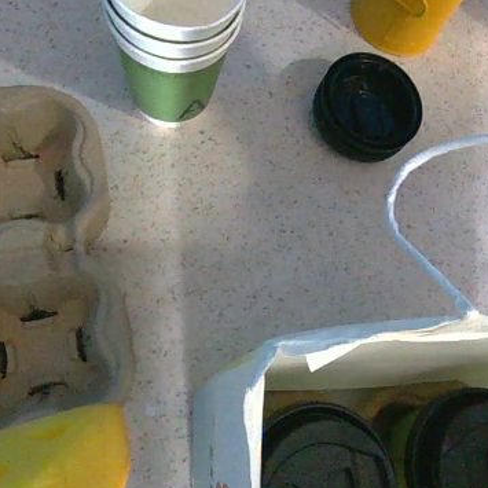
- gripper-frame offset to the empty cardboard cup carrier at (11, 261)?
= 17.2 cm left, 7.5 cm down and 19.2 cm forward
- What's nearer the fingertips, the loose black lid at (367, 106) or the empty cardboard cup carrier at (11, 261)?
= empty cardboard cup carrier
